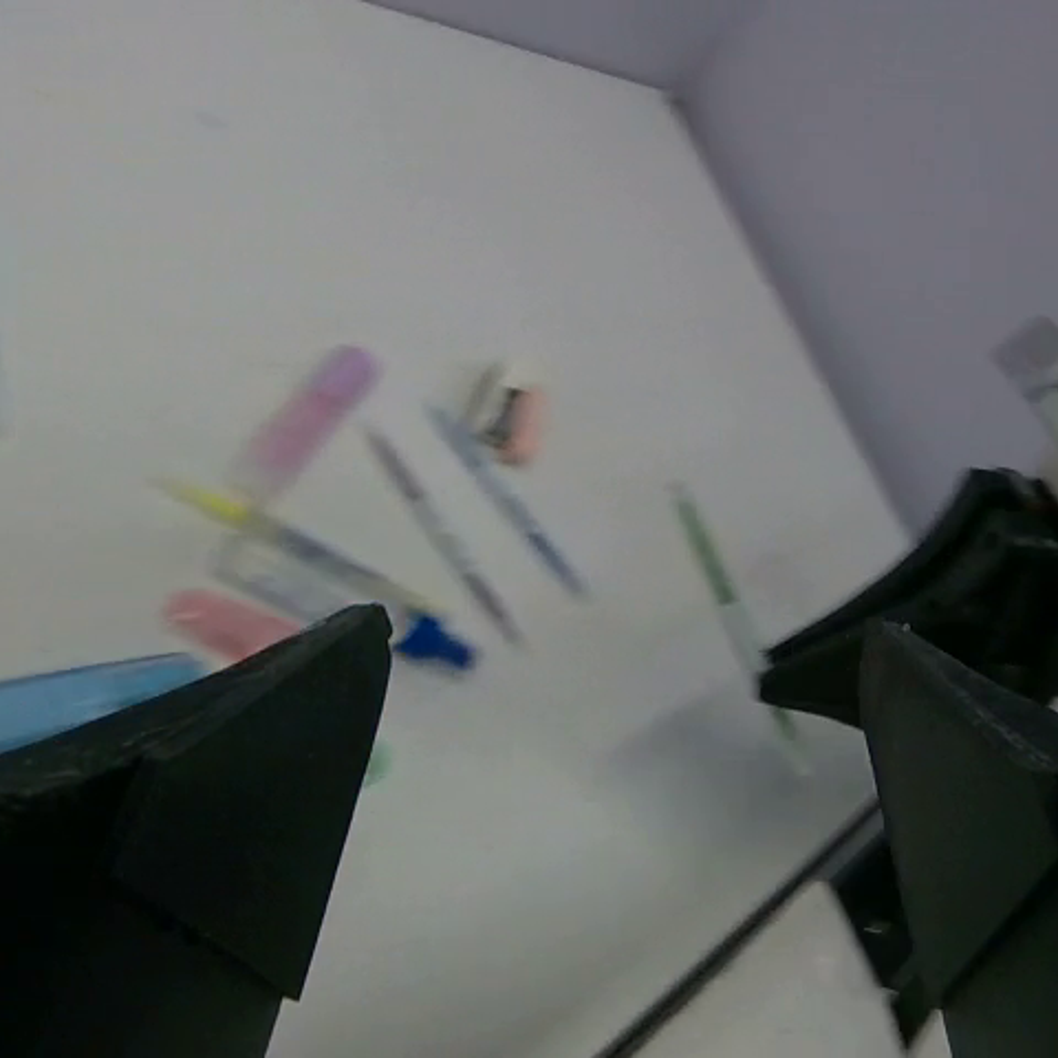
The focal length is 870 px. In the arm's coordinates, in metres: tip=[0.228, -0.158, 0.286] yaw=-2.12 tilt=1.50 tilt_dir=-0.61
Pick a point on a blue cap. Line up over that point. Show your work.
Blue cap: pixel (428, 640)
Going straight down, the gripper lands at: (188, 892)
Gap right in the picture ≈ 0.071 m
Gap up in the picture ≈ 0.125 m
Picture right, in the arm's axes = (cos(yaw), sin(yaw)) = (cos(-2.12), sin(-2.12)) = (-0.522, -0.853)
Picture up, in the arm's axes = (-sin(yaw), cos(yaw)) = (0.853, -0.522)
Move = gap right * picture right + gap up * picture up = 0.071 * (-0.522, -0.853) + 0.125 * (0.853, -0.522) = (0.070, -0.126) m
Target = tip + move = (0.228, -0.158) + (0.070, -0.126) = (0.298, -0.284) m
Distance to move = sqrt(0.070^2 + (-0.126)^2) = 0.144 m
Lined up before the move (within 0.02 m)? 0.144 >= 0.02, so no
